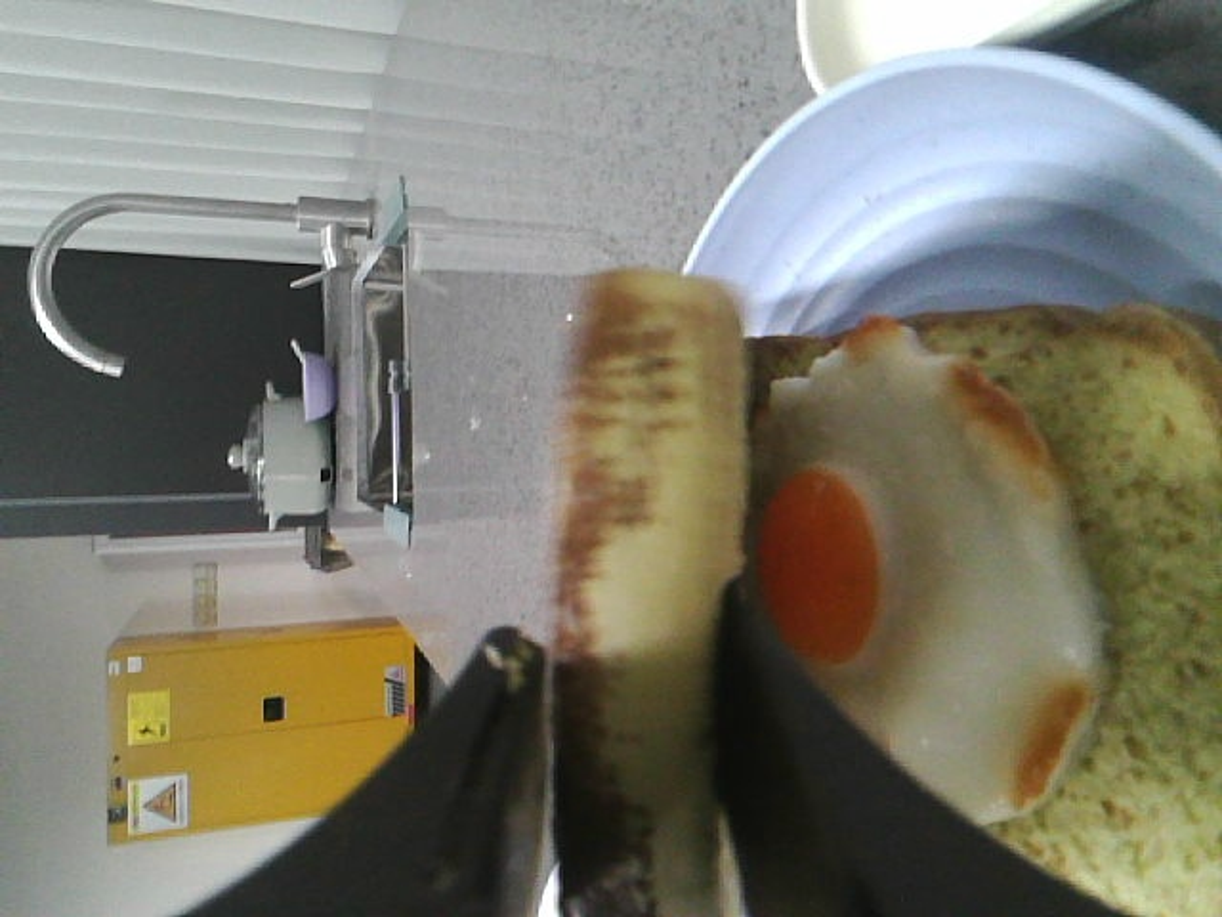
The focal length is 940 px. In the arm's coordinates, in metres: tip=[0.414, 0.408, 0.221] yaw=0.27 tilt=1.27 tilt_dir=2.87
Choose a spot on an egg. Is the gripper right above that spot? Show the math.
Egg: at (900, 575)
Where the gripper would land: (1028, 671)
Gap right in the picture: about -0.024 m
Gap up in the picture: about 0.014 m
Picture right, in the arm's axes = (cos(yaw), sin(yaw)) = (cos(0.27), sin(0.27)) = (0.964, 0.267)
Picture up, in the arm's axes = (-sin(yaw), cos(yaw)) = (-0.267, 0.964)
Move = gap right * picture right + gap up * picture up = -0.024 * (0.964, 0.267) + 0.014 * (-0.267, 0.964) = (-0.027, 0.007) m
Target = tip + move = (0.414, 0.408) + (-0.027, 0.007) = (0.387, 0.415) m
Length of the move = sqrt((-0.027)^2 + 0.007^2) = 0.028 m
Lined up (within 0.02 m)? 0.028 >= 0.02, so no
